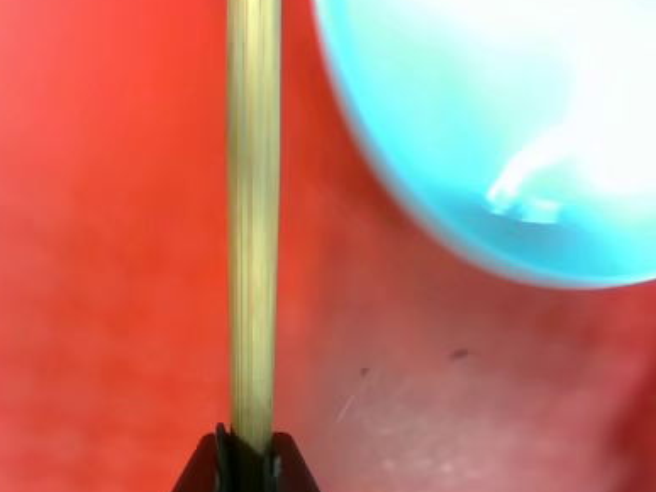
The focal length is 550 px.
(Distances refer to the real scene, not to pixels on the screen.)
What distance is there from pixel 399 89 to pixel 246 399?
0.091 metres

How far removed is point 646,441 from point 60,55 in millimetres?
234

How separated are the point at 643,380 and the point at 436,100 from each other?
0.137 metres

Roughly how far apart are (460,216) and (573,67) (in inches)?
1.92

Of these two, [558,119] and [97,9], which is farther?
[558,119]

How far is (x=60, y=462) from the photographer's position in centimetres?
14.9

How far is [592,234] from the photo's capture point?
168mm

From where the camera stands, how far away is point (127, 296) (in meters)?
0.142

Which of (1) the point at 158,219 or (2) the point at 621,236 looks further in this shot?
(2) the point at 621,236

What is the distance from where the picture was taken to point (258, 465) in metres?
0.087

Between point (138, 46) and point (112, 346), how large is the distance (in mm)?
78

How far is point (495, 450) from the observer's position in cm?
20.0

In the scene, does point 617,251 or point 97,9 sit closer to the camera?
point 97,9

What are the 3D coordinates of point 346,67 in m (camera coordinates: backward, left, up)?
(-0.138, -0.004, 0.044)

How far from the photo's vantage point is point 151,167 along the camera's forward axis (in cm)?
13.4

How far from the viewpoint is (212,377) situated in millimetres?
157

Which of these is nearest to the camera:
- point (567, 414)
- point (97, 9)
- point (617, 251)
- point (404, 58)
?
point (97, 9)

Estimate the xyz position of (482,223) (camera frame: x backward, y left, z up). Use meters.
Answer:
(-0.159, -0.042, 0.006)

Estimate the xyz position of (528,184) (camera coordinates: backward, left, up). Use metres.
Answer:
(-0.162, -0.055, 0.017)

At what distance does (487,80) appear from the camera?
5.92 inches

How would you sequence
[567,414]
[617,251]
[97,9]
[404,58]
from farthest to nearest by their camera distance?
[567,414]
[617,251]
[404,58]
[97,9]

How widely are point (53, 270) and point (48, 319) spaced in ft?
0.046

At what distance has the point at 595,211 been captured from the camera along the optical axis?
0.169 m
